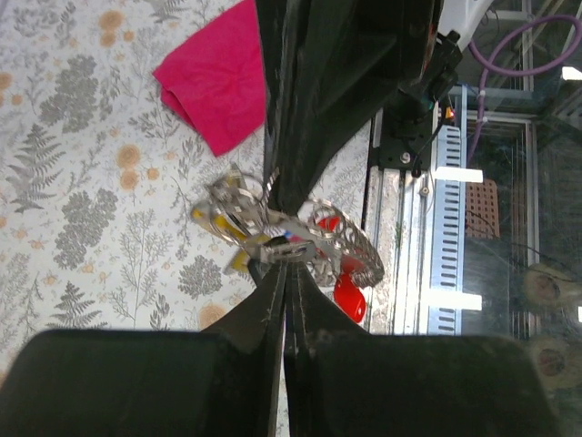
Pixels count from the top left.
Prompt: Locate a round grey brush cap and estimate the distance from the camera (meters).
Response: No round grey brush cap visible.

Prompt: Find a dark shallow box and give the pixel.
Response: No dark shallow box in this image.

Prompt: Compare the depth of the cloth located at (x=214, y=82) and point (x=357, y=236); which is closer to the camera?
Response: Point (x=357, y=236).

